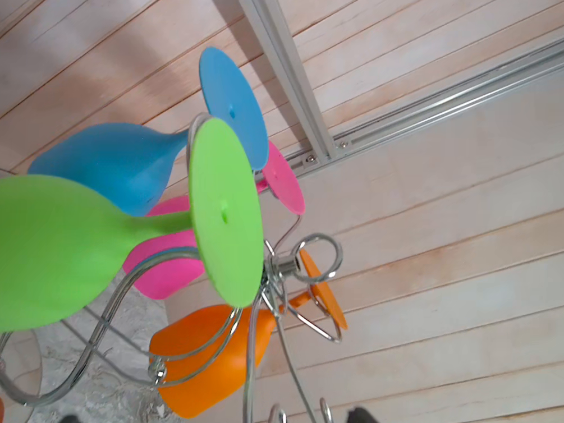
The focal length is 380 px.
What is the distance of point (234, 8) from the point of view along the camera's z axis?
393mm

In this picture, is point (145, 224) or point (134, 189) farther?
point (134, 189)

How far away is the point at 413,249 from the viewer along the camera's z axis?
26.96 inches

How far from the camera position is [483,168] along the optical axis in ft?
2.23

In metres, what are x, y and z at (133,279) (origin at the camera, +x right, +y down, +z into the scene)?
(-0.120, 0.051, 0.283)

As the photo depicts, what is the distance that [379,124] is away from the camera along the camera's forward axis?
0.70 meters

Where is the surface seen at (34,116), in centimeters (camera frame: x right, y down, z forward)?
(-29.4, -10.5, 40.1)

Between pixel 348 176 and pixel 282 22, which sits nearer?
pixel 282 22

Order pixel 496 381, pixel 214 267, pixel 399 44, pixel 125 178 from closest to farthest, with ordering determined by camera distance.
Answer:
1. pixel 214 267
2. pixel 125 178
3. pixel 399 44
4. pixel 496 381

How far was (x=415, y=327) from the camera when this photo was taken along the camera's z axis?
66.4 cm

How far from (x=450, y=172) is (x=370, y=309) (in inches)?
9.95

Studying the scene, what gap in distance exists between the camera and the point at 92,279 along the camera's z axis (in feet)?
0.55

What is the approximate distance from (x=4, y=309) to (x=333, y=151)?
589 mm

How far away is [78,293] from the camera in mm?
167

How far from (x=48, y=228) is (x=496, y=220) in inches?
26.29

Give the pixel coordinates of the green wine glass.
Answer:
(12,254)

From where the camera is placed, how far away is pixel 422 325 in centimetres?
66.2

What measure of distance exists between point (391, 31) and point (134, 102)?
0.34m
